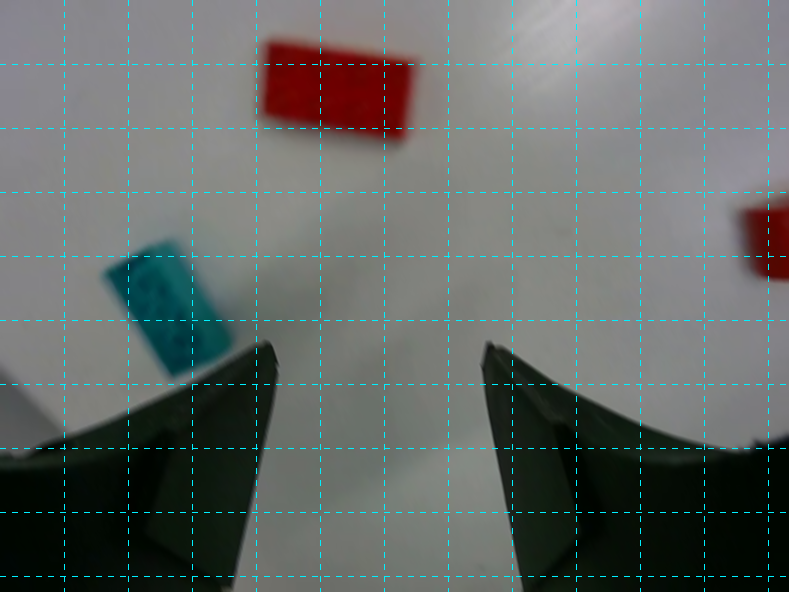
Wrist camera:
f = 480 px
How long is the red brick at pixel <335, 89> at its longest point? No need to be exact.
0.06 metres.
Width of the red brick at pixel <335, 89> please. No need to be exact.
0.03 metres.
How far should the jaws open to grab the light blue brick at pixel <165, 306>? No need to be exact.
0.04 metres.
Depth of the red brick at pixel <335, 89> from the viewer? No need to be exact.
0.20 metres.
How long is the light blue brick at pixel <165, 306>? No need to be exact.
0.06 metres.
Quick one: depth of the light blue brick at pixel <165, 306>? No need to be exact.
0.24 metres.
